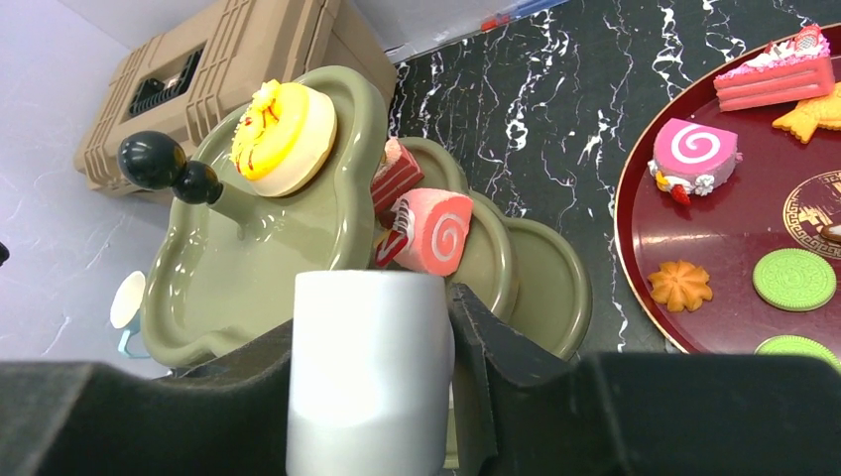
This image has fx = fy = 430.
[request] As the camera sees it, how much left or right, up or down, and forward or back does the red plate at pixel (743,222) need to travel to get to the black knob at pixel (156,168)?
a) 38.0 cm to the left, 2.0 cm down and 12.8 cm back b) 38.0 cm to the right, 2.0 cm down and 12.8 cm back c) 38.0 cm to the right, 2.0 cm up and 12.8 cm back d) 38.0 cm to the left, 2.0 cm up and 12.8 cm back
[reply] d)
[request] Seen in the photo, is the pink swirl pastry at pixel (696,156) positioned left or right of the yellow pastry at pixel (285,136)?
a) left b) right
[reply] b)
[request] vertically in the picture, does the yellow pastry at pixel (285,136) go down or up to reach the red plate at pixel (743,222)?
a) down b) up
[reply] a)
